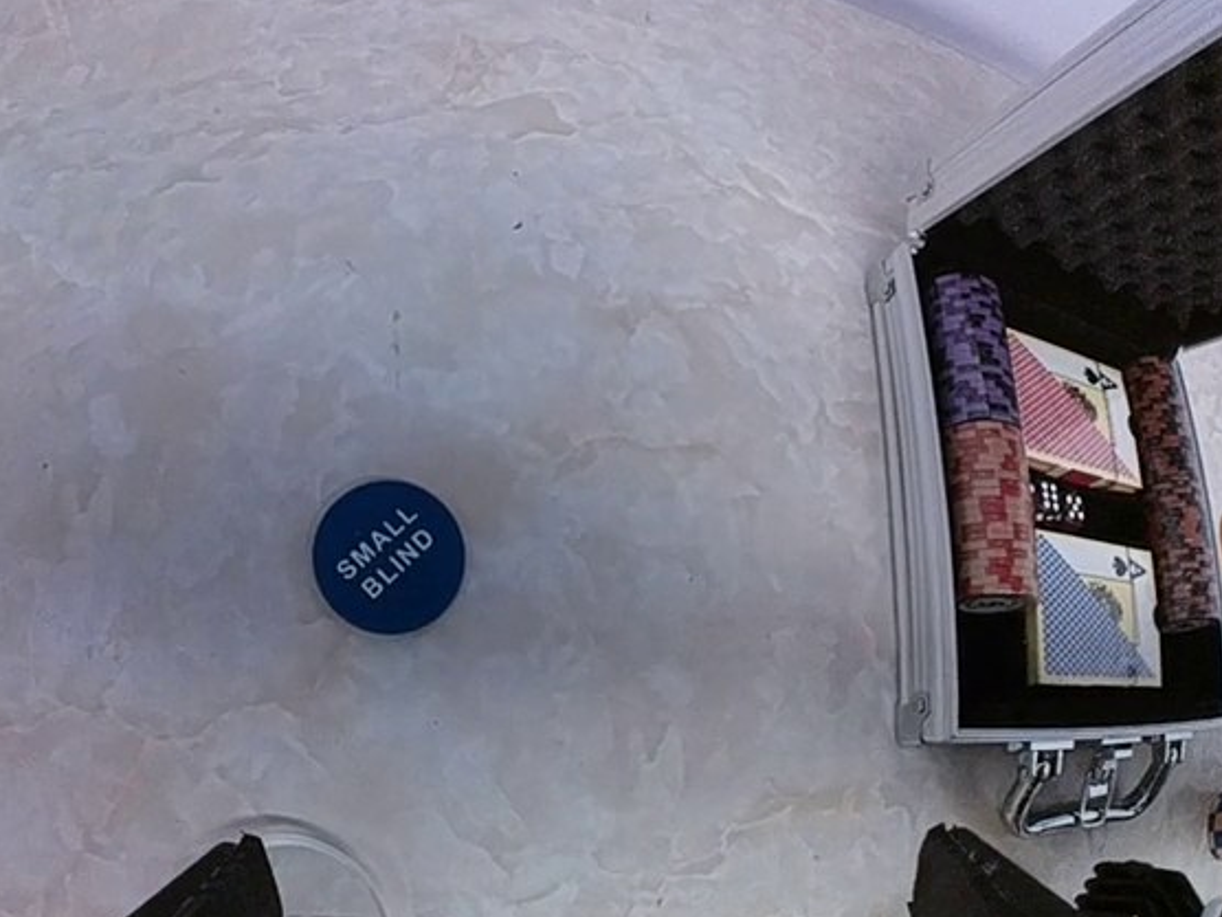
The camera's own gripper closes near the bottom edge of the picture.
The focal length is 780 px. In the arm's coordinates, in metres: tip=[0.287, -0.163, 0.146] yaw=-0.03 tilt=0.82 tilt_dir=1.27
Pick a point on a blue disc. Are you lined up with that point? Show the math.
Blue disc: pixel (387, 548)
Going straight down, the gripper lands at: (463, 816)
Offset right in the picture ≈ -0.024 m
Offset up in the picture ≈ 0.082 m
Picture right, in the arm's axes = (cos(yaw), sin(yaw)) = (cos(-0.03), sin(-0.03)) = (1.000, -0.030)
Picture up, in the arm's axes = (-sin(yaw), cos(yaw)) = (0.030, 1.000)
Move = offset right × picture right + offset up × picture up = -0.024 × (1.000, -0.030) + 0.082 × (0.030, 1.000) = (-0.022, 0.083) m
New position = tip + move = (0.287, -0.163) + (-0.022, 0.083) = (0.265, -0.080) m
Distance to move = √((-0.022)² + 0.083²) = 0.086 m
Lined up (within 0.02 m)? 0.086 ≥ 0.02, so no
